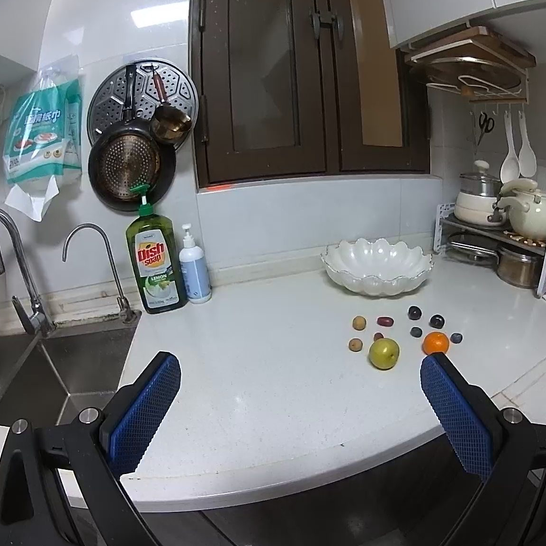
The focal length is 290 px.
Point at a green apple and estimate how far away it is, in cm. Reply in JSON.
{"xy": [383, 353], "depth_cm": 41.5}
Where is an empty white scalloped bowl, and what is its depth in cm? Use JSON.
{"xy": [377, 265], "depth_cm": 79.6}
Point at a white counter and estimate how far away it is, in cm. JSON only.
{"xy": [255, 376], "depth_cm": 43.1}
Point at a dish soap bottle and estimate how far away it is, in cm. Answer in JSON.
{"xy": [156, 262], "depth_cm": 58.6}
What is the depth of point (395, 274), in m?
0.75
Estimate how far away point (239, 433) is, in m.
0.33
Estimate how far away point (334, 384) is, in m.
0.41
